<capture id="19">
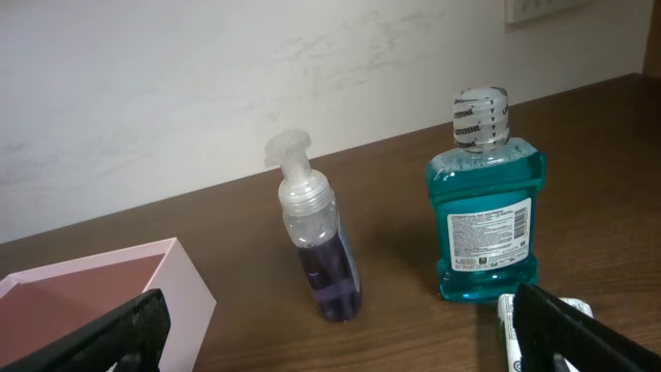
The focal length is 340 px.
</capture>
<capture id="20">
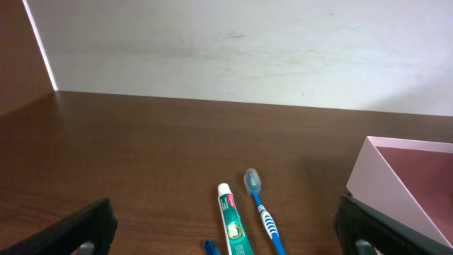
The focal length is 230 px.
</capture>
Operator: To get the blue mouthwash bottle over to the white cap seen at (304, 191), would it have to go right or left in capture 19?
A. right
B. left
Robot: B
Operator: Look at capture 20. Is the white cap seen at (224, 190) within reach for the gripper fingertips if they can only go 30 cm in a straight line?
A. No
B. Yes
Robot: B
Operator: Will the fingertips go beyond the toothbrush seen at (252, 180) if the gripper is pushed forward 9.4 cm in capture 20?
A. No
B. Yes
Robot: A
